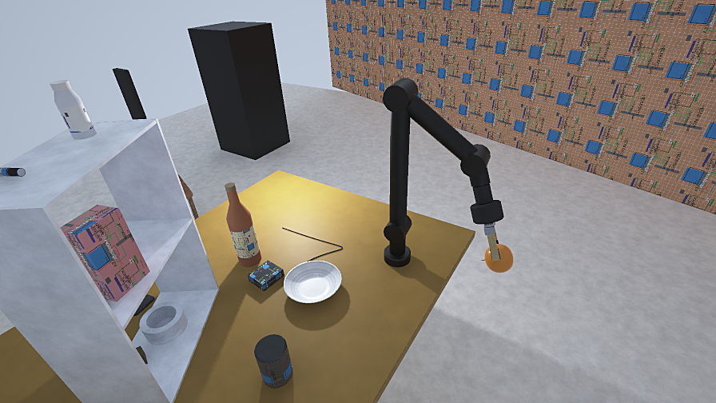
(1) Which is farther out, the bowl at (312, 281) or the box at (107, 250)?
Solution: bowl
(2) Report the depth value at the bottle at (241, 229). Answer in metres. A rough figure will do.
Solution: 1.12
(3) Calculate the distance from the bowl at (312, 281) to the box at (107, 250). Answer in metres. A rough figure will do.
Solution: 0.58
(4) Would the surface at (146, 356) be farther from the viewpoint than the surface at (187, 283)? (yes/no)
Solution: No.
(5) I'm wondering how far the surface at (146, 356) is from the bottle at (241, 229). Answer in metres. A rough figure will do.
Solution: 0.41
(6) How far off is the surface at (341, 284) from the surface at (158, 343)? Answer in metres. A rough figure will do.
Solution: 0.53
